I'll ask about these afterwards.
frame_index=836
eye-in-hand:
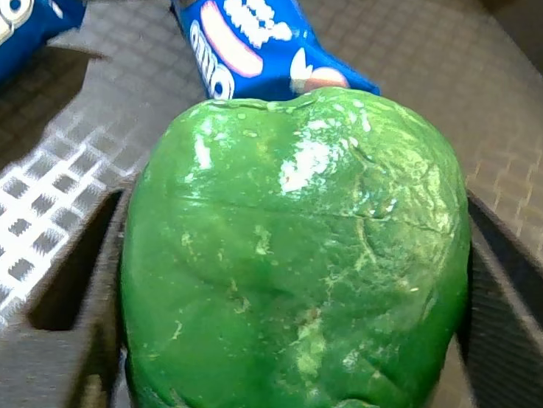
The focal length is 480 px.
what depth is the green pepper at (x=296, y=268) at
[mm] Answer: I'd say 79 millimetres.
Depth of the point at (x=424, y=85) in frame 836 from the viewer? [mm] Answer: Around 219 millimetres.
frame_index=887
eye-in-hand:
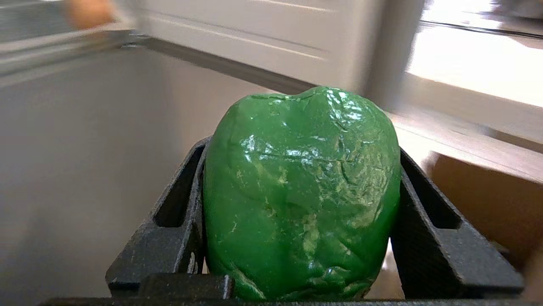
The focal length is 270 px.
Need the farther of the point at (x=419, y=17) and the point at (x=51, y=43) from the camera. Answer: I think the point at (x=51, y=43).
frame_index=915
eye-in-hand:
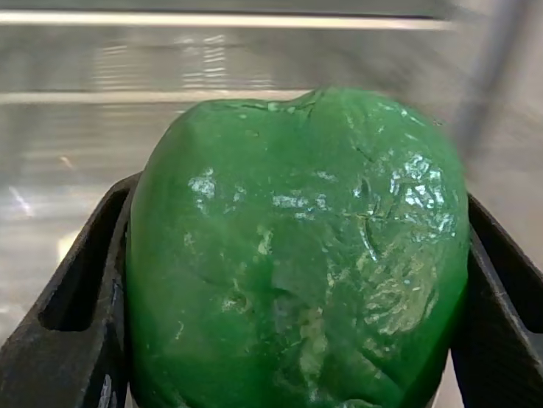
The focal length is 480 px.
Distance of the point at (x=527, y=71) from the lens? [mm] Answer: Somewhere near 356 millimetres.
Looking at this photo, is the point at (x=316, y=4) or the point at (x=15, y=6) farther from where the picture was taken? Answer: The farther one is the point at (x=316, y=4).
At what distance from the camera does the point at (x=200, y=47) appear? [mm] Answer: Close to 412 millimetres.
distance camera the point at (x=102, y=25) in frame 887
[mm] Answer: It's roughly 420 millimetres from the lens.
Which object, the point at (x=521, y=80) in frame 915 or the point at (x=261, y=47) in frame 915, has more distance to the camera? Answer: The point at (x=261, y=47) in frame 915 is deeper.
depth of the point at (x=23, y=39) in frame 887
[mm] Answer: Maybe 374 millimetres.
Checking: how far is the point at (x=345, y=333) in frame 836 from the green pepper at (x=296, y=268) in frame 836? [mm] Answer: Best guess: 14 millimetres.
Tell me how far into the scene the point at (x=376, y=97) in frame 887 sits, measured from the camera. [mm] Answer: It's 329 millimetres away.
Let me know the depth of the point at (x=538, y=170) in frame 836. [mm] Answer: It's roughly 201 millimetres from the lens.
